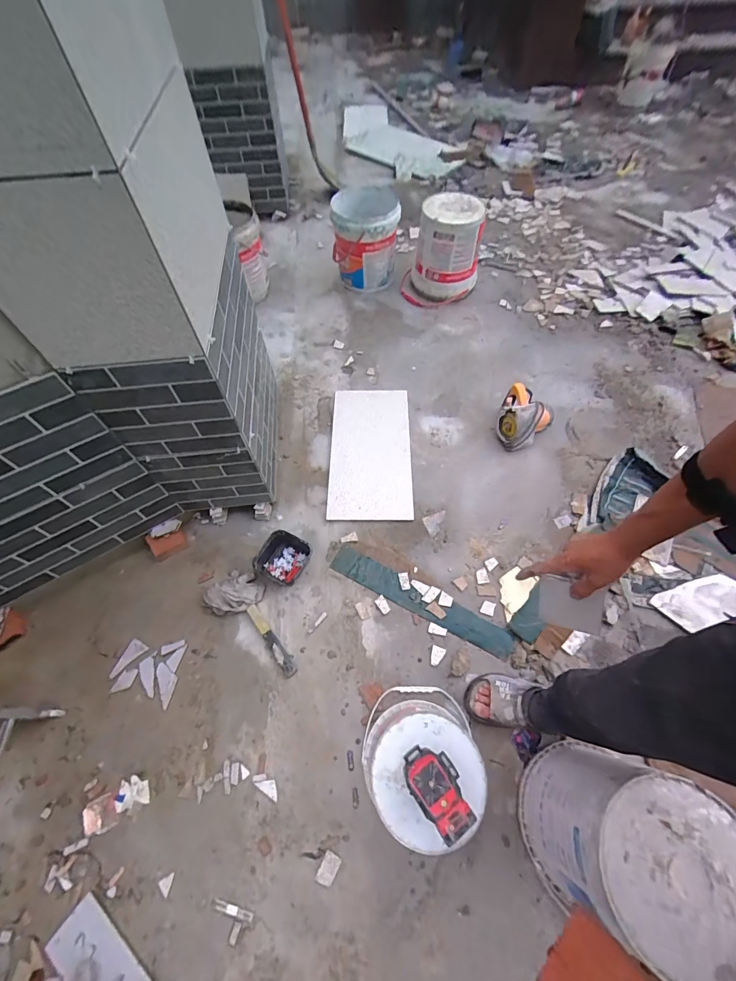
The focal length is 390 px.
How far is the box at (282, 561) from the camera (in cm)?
125.6
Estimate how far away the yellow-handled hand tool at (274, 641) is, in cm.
114.6
